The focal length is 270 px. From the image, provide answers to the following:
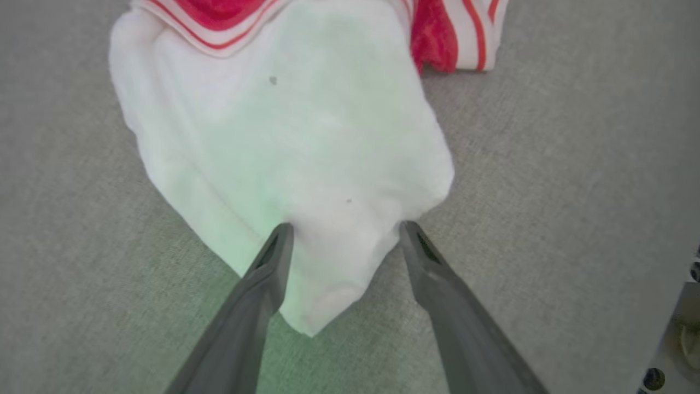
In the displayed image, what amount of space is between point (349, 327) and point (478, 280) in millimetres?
57

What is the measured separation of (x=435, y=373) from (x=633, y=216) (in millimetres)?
114

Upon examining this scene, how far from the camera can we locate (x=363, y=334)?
110mm

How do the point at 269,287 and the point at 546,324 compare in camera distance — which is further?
the point at 546,324

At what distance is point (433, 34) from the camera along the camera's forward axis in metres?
0.118

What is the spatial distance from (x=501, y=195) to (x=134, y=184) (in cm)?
16.9

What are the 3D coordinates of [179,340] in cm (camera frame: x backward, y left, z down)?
(-11.2, 7.2, 6.4)

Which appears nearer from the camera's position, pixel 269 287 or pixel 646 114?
pixel 269 287

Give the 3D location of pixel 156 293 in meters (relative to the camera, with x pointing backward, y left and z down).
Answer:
(-0.116, 0.084, 0.046)

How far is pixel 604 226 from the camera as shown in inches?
4.57

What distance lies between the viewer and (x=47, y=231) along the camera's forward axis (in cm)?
12.7

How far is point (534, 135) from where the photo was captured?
0.394 ft

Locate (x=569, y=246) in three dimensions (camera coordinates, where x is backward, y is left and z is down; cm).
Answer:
(-11.5, -9.6, 2.5)

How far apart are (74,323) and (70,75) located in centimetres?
13.1

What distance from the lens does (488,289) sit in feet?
0.369

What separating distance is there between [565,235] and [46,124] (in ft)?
0.875

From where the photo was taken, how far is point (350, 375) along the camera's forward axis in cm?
10.7

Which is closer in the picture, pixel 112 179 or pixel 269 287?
pixel 269 287

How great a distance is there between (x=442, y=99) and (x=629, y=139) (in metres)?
0.091

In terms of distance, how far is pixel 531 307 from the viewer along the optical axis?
0.112 meters

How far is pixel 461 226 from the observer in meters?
0.115
